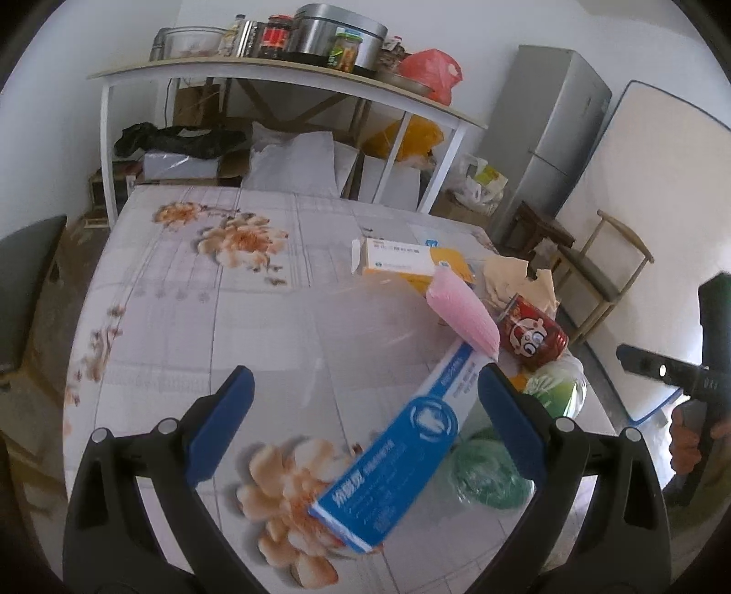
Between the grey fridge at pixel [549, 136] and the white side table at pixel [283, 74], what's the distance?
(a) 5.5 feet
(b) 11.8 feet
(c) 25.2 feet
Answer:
a
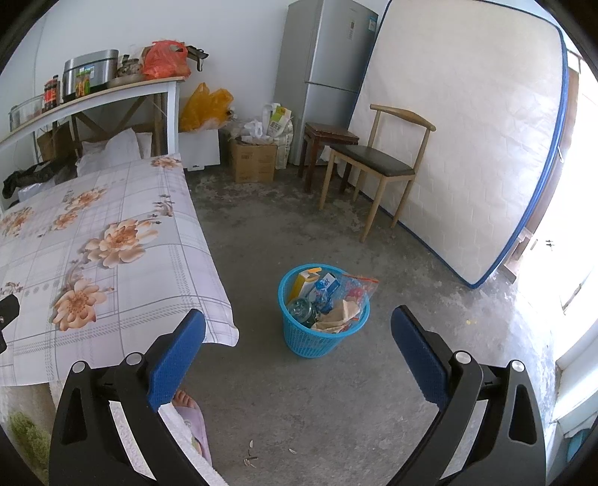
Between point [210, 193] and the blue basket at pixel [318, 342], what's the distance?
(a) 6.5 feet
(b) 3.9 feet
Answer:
b
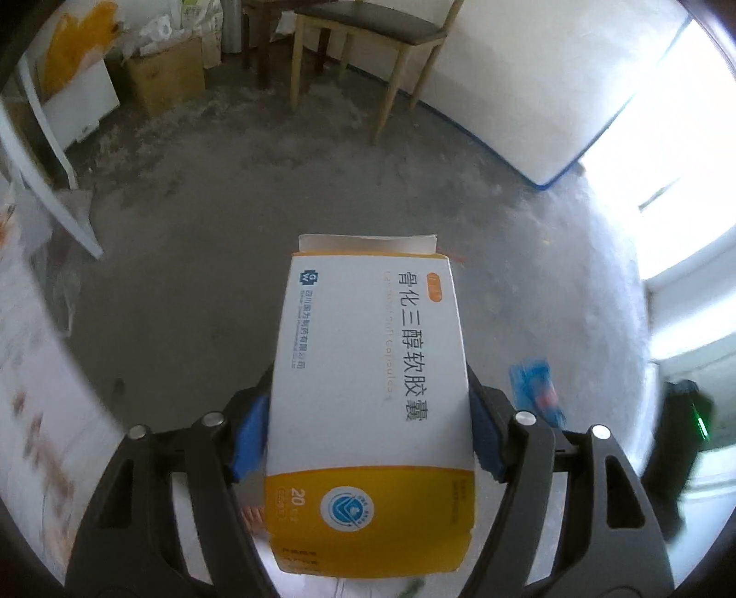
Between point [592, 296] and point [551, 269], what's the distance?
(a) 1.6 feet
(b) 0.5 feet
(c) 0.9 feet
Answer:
c
